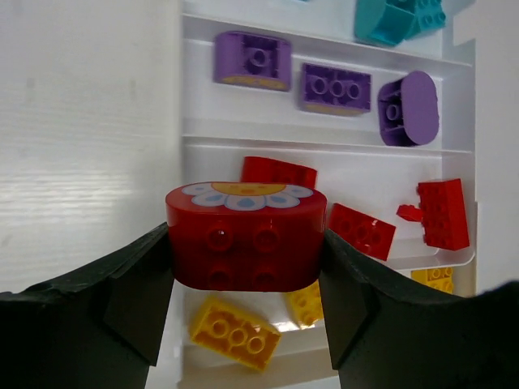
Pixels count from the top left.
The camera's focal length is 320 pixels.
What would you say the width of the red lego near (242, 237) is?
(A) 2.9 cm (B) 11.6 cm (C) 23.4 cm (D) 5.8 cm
(D)
